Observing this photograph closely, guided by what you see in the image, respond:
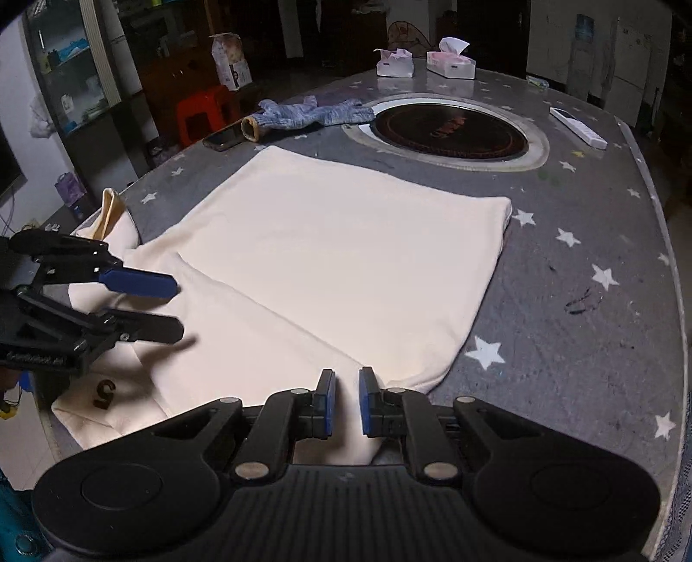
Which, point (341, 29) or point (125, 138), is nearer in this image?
point (125, 138)

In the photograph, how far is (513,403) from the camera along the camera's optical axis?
161 millimetres

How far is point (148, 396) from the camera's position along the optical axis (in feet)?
0.56

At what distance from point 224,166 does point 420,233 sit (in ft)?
0.92

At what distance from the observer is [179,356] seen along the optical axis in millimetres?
191

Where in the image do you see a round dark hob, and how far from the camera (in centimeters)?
[450, 130], 40.3 centimeters

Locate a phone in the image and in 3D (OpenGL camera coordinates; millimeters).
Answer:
[223,138], at (-188, 246, -423)

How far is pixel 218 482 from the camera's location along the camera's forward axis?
48 mm

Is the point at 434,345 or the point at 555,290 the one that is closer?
the point at 434,345

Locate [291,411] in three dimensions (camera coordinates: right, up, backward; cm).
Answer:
(-1.6, -3.3, -8.8)

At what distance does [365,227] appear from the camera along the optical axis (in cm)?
25.5

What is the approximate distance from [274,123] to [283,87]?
11.540 ft

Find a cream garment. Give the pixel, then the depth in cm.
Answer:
[346, 242], 24.5 cm

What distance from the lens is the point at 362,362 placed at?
18.0 centimetres

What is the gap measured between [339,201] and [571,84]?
480.8cm

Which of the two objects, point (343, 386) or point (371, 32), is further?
point (371, 32)

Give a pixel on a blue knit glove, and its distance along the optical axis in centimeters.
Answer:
(312, 115), 41.0 centimeters

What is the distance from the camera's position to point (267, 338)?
0.20 m

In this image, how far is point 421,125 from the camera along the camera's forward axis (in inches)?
16.57

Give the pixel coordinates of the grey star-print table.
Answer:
(562, 242)

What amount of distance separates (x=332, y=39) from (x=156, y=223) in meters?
3.92

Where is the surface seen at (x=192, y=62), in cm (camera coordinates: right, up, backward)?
(-105.8, 163.6, -157.8)
